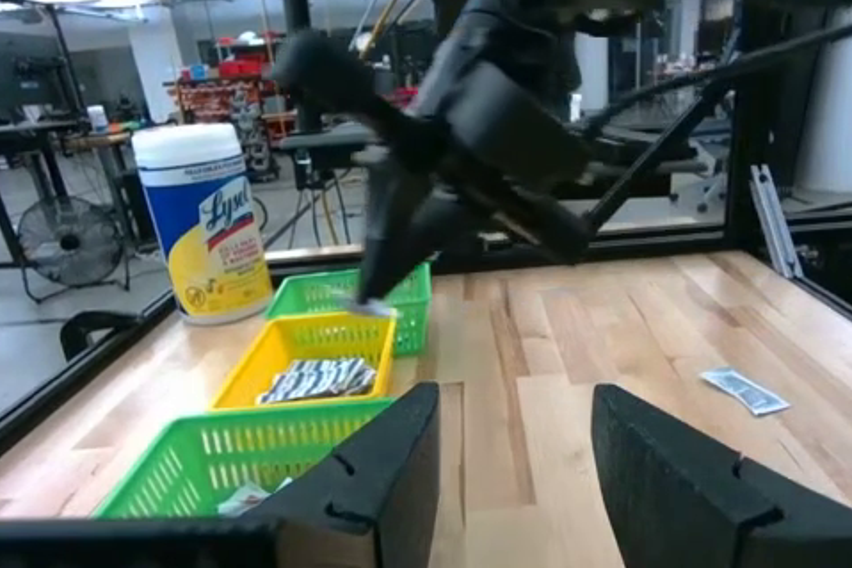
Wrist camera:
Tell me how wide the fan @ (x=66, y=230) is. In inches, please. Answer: Close to 21 inches.
